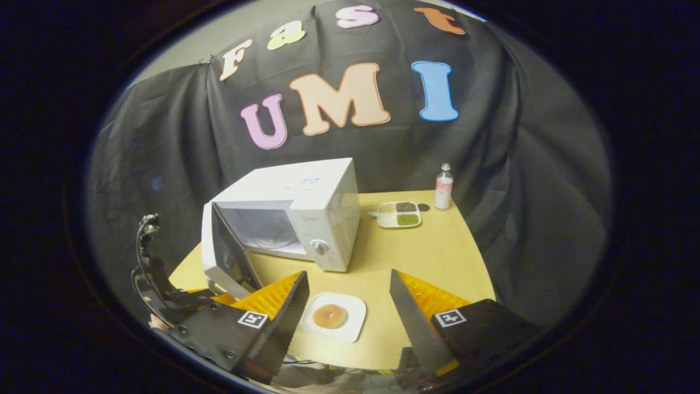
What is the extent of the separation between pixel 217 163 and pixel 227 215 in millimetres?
594

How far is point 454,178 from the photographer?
2.140 ft

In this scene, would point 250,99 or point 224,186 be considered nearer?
point 250,99

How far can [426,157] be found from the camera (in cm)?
64.0

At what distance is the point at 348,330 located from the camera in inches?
10.91

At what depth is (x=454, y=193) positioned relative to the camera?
686mm

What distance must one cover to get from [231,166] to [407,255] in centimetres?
97.4

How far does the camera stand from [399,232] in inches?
21.47

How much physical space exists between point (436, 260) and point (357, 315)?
0.853 feet

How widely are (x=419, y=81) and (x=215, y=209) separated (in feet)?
2.842

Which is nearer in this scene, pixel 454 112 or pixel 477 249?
pixel 477 249

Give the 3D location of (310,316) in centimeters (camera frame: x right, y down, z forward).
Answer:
(-9.6, 31.0, 32.4)

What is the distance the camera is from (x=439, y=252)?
429mm

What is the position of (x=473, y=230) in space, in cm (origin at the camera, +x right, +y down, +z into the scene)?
(65.4, 17.8, 75.2)

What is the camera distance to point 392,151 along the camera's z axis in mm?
655

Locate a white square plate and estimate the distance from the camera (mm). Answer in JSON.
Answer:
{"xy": [350, 328], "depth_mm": 281}

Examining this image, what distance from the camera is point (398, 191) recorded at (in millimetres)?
758
